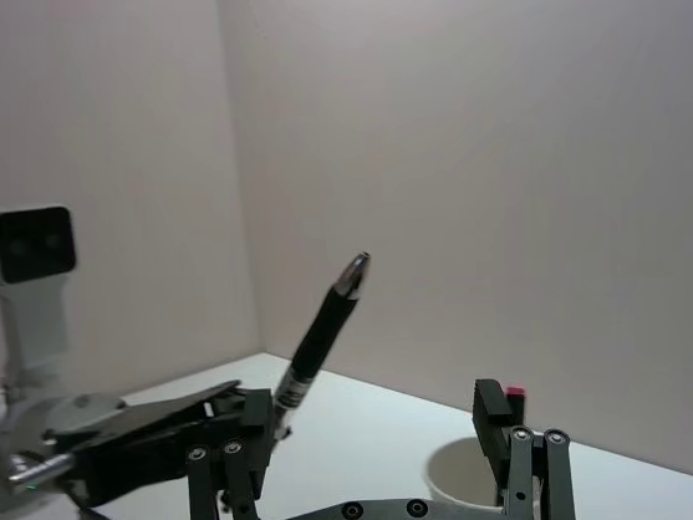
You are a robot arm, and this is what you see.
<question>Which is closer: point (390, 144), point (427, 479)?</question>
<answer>point (427, 479)</answer>
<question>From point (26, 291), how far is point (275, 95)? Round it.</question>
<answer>~61 cm</answer>
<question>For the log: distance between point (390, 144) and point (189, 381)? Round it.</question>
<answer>~53 cm</answer>
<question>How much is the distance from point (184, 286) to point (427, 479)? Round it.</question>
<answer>~67 cm</answer>
